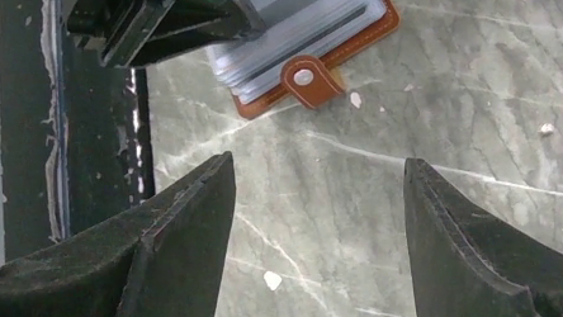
What forward distance along the gripper's axis separates the fingertips from the brown leather at (313, 94)? Answer in centimeters. 9.7cm
State the lateral offset of the brown leather at (313, 94) with respect to the gripper tips. Answer in centimeters. 0.6cm to the left
